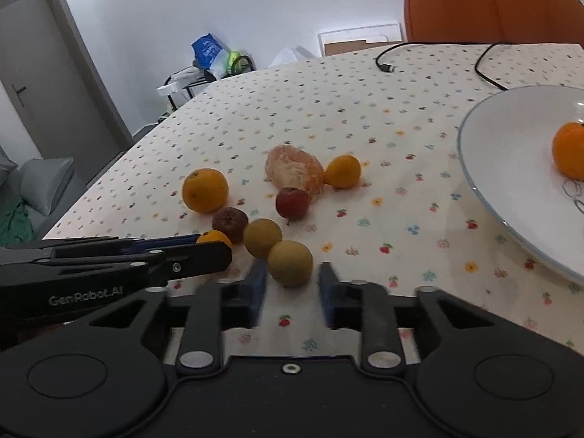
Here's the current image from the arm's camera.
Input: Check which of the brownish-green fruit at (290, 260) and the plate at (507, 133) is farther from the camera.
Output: the plate
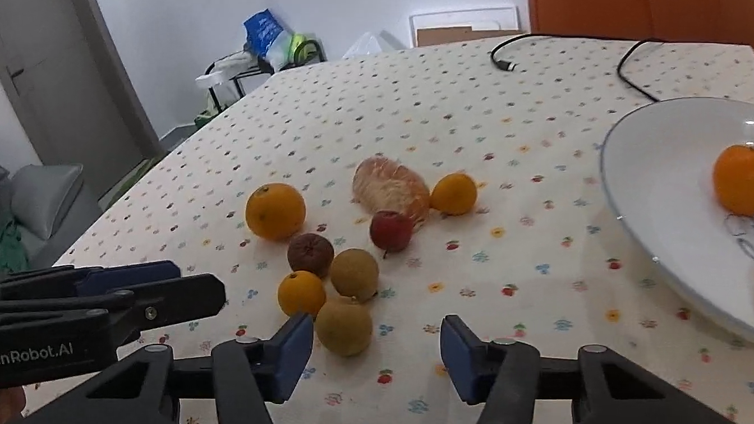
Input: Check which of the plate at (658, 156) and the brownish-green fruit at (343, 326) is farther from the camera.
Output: the plate
